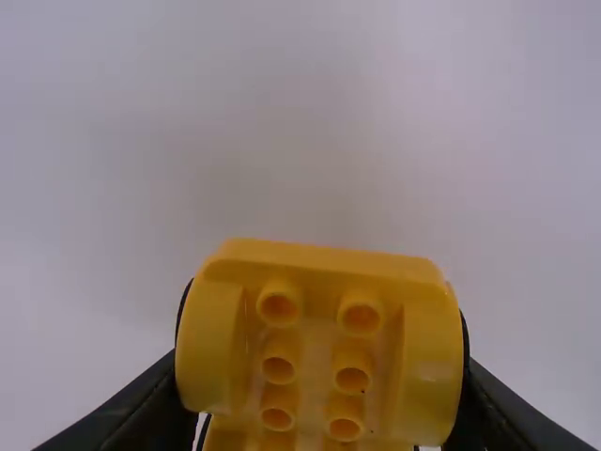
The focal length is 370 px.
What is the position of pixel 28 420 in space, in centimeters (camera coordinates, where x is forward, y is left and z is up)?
(21.3, 16.3, -11.2)

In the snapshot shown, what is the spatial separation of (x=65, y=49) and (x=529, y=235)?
0.189 m

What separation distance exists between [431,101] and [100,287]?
16.4cm

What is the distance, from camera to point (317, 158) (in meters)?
0.140

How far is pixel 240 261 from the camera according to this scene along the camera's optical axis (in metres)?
0.073

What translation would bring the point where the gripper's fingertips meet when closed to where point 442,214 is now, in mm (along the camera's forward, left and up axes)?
(51, -53, 40)

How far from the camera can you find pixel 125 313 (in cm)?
17.6

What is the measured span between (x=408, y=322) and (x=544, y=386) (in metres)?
0.158

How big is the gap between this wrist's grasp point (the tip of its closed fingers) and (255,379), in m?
0.021

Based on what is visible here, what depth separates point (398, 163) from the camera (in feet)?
0.454

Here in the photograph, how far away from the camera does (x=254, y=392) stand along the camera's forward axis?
0.079 m

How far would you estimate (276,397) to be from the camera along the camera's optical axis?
64 mm

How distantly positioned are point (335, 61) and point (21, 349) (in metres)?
0.210

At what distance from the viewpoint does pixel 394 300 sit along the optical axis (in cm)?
7.2

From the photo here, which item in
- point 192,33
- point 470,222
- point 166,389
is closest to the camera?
point 166,389

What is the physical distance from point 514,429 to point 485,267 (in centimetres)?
10.7

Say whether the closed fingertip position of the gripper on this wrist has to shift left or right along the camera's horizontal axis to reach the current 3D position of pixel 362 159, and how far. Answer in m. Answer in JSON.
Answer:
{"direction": "right", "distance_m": 0.020}

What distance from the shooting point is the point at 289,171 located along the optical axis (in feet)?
0.467

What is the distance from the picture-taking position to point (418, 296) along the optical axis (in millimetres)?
72

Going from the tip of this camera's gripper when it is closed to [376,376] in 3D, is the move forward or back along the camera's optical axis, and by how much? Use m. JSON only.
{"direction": "back", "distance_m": 0.020}

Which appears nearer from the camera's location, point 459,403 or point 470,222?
point 459,403

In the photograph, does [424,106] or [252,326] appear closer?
[252,326]

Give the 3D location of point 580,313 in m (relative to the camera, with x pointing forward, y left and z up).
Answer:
(0.160, -0.120, -0.037)

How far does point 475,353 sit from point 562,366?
0.138 ft

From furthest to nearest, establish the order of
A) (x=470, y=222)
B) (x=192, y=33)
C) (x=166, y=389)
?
(x=470, y=222) → (x=192, y=33) → (x=166, y=389)

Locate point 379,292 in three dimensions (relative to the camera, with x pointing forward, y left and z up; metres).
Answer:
(0.072, -0.014, -0.012)
